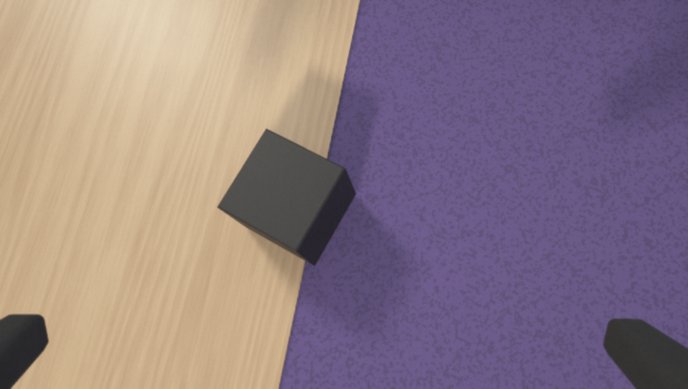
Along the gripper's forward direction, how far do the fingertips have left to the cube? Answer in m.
0.058 metres
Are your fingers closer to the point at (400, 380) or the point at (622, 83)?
the point at (400, 380)
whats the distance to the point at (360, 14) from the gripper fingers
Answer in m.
0.139 metres
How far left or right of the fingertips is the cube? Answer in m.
0.012 metres to the left
